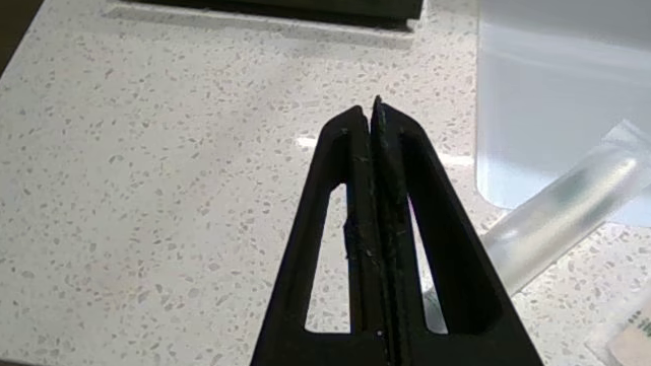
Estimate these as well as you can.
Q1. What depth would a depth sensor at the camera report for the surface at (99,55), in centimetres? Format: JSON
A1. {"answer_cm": 44.7}

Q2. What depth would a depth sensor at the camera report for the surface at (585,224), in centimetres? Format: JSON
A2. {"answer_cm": 37.9}

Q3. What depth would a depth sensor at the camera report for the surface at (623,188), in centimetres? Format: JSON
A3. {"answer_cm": 38.9}

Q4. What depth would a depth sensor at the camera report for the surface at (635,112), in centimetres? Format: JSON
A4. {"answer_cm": 58.3}

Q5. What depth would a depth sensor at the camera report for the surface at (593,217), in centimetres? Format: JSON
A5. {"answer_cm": 38.1}

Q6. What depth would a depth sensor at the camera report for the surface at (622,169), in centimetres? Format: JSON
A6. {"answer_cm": 39.5}

